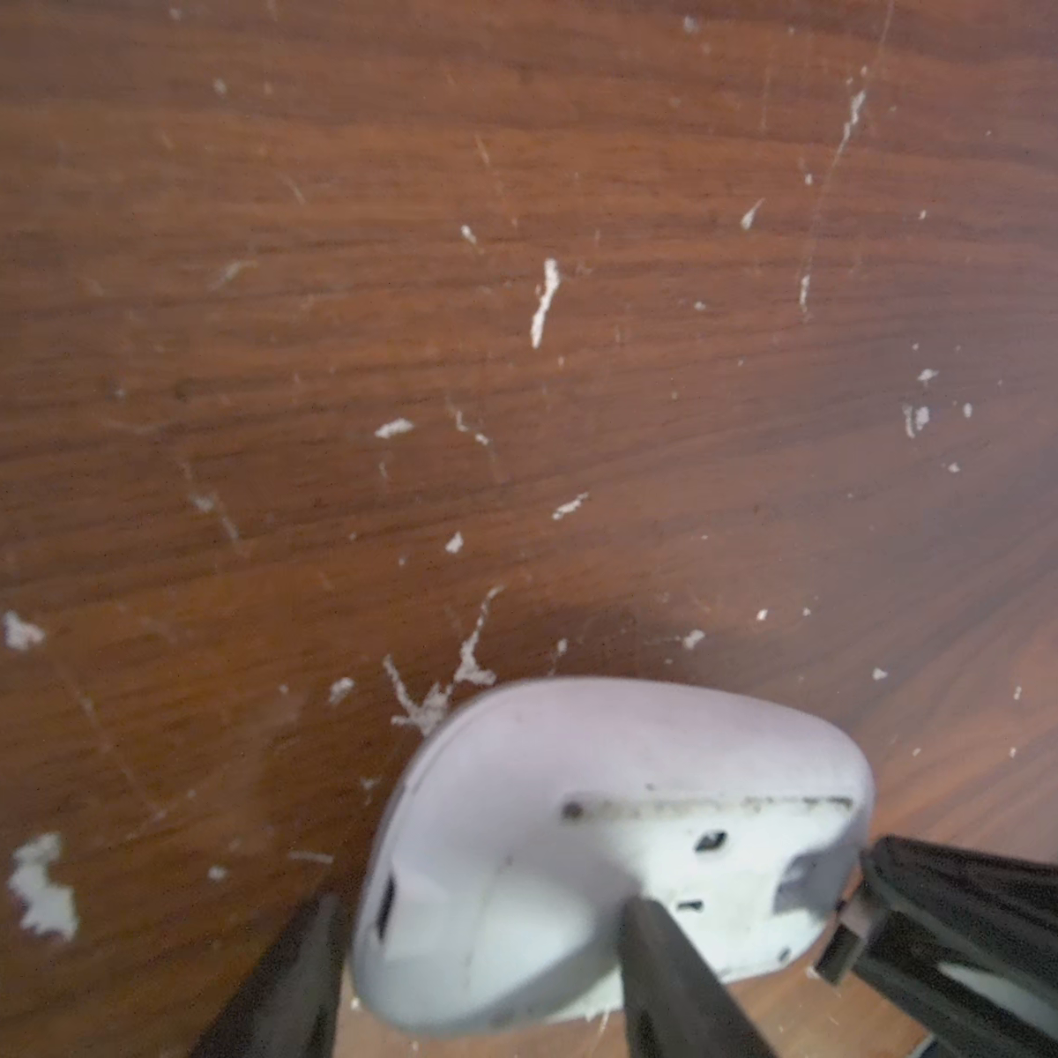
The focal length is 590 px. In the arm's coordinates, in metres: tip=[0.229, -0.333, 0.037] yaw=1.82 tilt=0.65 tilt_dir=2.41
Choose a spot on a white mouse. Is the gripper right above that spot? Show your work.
White mouse: at (580, 795)
Spot straight below the gripper: (472, 895)
Offset right in the picture ≈ 0.013 m
Offset up in the picture ≈ 0.016 m
Picture right, in the arm's axes = (cos(yaw), sin(yaw)) = (cos(1.82), sin(1.82)) = (-0.247, 0.969)
Picture up, in the arm's axes = (-sin(yaw), cos(yaw)) = (-0.969, -0.247)
Move = offset right × picture right + offset up × picture up = 0.013 × (-0.247, 0.969) + 0.016 × (-0.969, -0.247) = (-0.019, 0.009) m
Target = tip + move = (0.229, -0.333) + (-0.019, 0.009) = (0.210, -0.324) m
Length of the move = √((-0.019)² + 0.009²) = 0.021 m
Lined up (within 0.02 m)? 0.021 ≥ 0.02, so no
